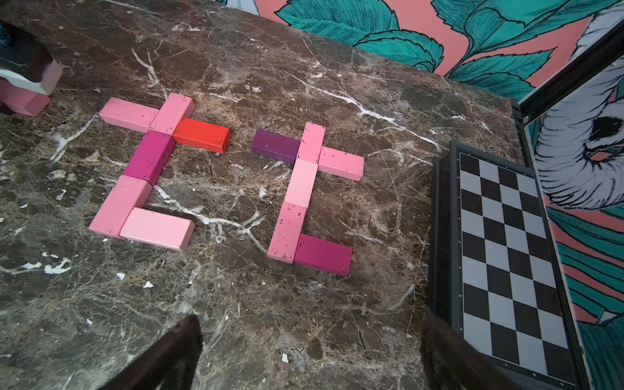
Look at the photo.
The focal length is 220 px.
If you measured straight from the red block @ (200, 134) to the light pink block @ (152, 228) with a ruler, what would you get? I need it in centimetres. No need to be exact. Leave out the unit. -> 12
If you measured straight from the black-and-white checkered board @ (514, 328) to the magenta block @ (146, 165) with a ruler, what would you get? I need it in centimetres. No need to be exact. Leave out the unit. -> 42
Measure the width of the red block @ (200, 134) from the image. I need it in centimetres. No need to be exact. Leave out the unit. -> 3
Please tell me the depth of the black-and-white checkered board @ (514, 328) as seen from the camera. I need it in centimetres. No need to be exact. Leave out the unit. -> 22
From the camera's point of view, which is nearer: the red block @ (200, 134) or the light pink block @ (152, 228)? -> light pink block
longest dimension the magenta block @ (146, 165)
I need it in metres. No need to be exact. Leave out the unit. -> 0.06
